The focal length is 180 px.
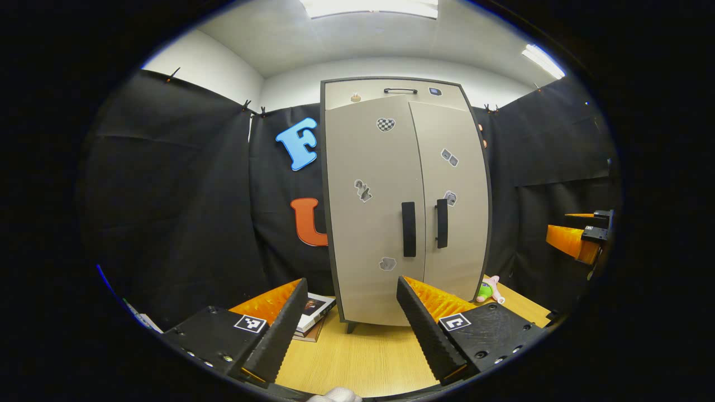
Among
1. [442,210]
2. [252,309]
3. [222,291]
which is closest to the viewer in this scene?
[252,309]

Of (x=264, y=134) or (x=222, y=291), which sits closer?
(x=222, y=291)

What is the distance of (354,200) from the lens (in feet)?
1.475

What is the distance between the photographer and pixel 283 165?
0.986 m

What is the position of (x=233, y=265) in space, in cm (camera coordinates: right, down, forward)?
(-65.1, 37.5, 72.6)

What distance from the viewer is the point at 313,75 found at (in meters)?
1.311

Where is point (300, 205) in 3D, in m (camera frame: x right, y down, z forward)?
(-0.320, 0.018, 0.980)

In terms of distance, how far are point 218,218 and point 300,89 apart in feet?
4.777

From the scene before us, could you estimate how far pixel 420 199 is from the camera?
0.415m

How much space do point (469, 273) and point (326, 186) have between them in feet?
1.750

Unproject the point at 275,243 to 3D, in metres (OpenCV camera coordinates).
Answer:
(-0.484, 0.273, 0.970)

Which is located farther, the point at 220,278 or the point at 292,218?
the point at 292,218

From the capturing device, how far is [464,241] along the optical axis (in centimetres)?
43.6

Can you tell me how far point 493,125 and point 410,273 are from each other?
4.246 feet

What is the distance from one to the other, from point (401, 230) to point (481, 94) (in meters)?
1.851

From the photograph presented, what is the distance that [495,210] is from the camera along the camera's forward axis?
35.30 inches

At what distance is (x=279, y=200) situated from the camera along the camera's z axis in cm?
97.0

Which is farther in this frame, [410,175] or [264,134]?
[264,134]

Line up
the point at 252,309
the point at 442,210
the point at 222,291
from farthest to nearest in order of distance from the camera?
the point at 222,291 > the point at 442,210 > the point at 252,309

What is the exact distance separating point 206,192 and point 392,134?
859 millimetres

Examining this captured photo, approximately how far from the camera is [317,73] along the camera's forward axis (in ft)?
4.297

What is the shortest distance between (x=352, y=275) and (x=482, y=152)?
1.895 ft

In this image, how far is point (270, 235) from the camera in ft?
3.167
